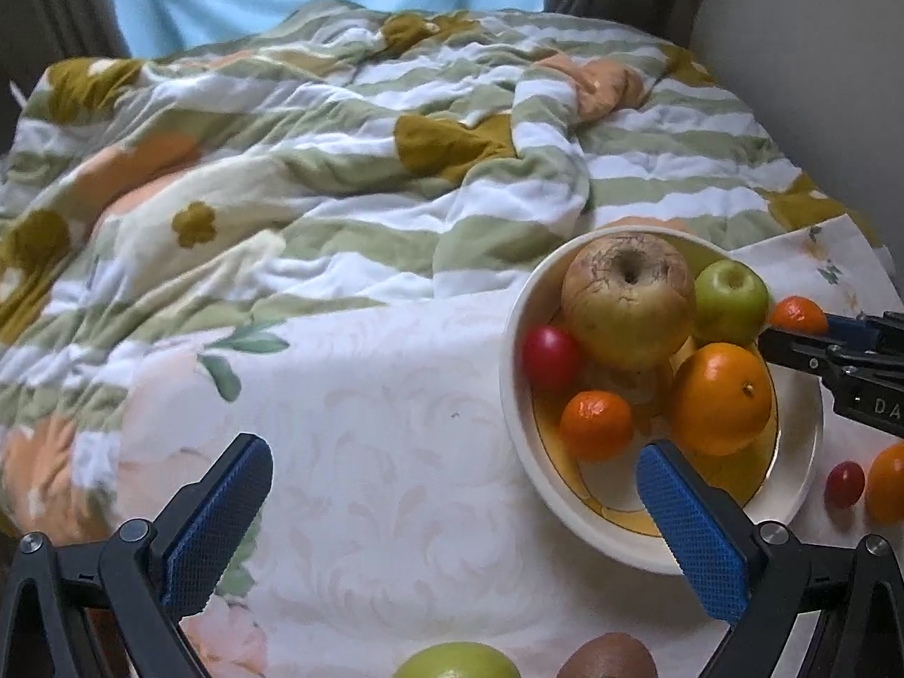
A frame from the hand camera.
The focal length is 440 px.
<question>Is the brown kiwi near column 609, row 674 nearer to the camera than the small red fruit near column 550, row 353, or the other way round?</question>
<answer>The brown kiwi sits closer.</answer>
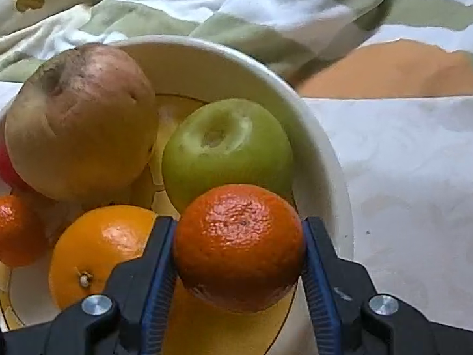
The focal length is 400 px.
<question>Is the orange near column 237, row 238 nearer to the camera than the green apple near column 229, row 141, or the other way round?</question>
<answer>The orange sits closer.</answer>
